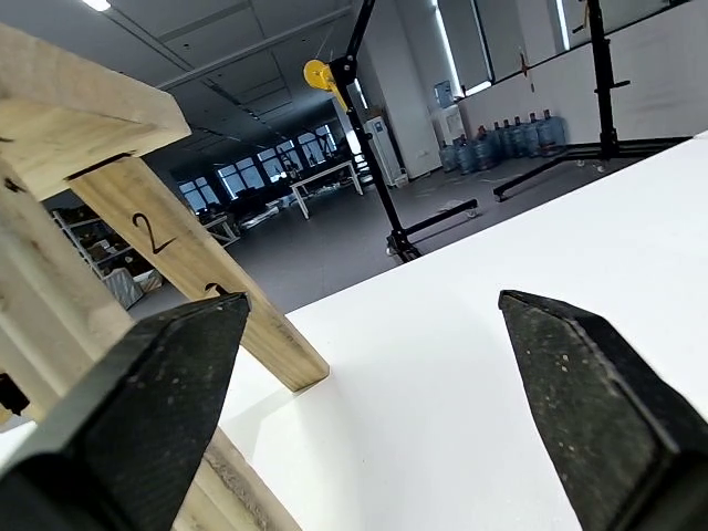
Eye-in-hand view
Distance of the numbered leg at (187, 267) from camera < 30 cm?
yes

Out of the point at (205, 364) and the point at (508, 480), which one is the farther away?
point at (508, 480)

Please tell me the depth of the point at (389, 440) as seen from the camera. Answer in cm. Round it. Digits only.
21

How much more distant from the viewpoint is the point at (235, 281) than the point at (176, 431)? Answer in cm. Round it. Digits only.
17

